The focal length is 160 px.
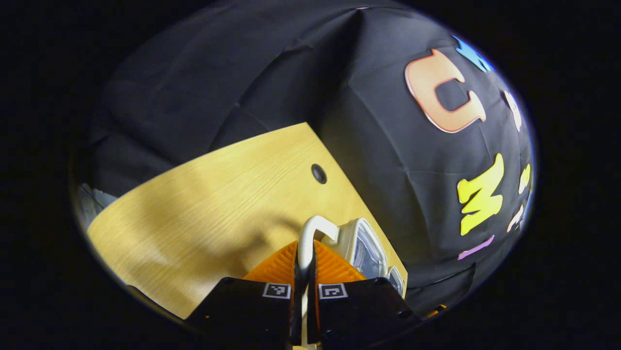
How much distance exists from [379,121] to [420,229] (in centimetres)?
49.4

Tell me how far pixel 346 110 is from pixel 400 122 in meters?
0.158

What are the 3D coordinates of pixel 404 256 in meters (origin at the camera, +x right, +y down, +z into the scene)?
(0.476, 0.440, 0.564)

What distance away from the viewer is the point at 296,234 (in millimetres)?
215

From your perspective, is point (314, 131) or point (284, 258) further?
point (314, 131)

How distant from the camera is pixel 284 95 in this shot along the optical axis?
41.9cm

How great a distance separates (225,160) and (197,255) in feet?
0.451

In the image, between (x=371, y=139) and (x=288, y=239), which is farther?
(x=371, y=139)

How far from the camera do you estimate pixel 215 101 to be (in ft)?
1.193

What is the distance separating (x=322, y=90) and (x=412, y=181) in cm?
42.0

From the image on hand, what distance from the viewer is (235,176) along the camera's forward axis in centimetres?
18.4

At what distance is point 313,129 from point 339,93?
151mm

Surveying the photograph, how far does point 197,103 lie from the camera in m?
0.329

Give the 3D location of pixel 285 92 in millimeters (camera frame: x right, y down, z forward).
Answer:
(-71, -302, 412)

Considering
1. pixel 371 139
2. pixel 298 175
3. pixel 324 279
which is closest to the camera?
pixel 324 279

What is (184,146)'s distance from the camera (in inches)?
17.61

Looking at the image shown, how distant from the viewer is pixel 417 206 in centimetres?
44.3

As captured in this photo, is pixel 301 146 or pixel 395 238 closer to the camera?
pixel 301 146

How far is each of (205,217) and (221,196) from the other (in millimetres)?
35

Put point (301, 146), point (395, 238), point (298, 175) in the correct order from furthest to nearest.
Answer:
1. point (395, 238)
2. point (301, 146)
3. point (298, 175)

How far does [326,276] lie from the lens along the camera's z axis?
0.265 feet

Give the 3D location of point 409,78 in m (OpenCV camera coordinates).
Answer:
(0.284, -0.316, 0.280)

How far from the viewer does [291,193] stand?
0.835 ft
